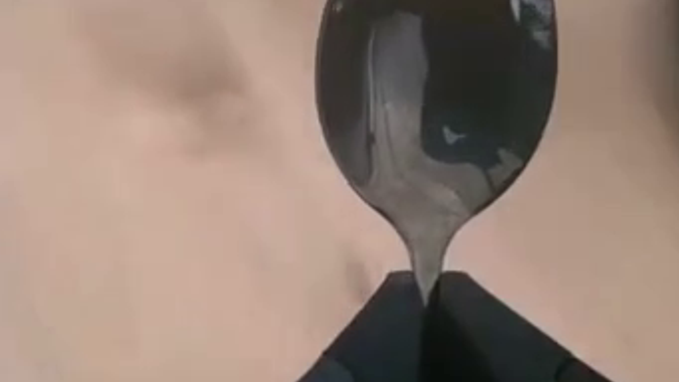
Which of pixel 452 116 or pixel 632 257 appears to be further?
pixel 632 257

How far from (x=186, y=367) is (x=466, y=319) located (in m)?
0.135

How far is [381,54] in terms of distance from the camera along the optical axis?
10.6 cm

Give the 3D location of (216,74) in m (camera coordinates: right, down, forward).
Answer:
(-0.043, -0.041, 0.232)

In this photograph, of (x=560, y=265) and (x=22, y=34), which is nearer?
(x=560, y=265)

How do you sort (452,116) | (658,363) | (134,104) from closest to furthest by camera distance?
1. (452,116)
2. (658,363)
3. (134,104)

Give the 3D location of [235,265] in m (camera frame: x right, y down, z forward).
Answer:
(-0.033, 0.024, 0.208)

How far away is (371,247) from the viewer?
0.210 metres

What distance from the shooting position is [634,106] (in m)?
0.226

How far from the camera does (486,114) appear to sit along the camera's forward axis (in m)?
0.106

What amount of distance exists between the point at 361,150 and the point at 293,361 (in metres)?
0.109

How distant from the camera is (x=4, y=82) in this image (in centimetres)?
23.2

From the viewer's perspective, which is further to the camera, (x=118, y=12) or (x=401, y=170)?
(x=118, y=12)

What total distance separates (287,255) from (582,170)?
10.4cm

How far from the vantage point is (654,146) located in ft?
0.722

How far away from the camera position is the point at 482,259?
8.20 inches

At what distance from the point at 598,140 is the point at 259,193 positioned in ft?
0.388

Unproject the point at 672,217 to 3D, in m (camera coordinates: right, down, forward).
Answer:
(0.112, 0.009, 0.212)

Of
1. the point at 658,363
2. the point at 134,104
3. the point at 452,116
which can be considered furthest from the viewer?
the point at 134,104

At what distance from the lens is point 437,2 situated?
0.106m

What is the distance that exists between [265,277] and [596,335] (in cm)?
10.6

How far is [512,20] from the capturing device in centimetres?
10.6

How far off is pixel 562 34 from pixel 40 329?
0.671 feet
